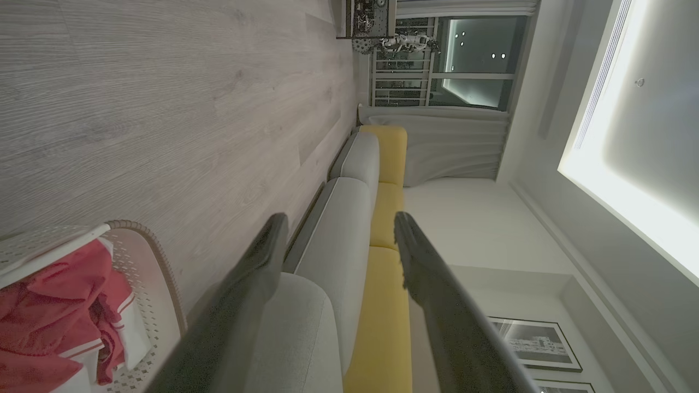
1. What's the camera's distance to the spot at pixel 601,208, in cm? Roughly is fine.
245 cm
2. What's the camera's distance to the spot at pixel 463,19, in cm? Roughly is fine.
327 cm
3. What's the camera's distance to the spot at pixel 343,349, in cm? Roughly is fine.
108 cm
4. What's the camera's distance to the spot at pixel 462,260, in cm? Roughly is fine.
247 cm
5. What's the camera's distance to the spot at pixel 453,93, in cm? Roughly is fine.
370 cm
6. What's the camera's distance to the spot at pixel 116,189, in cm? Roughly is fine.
46 cm
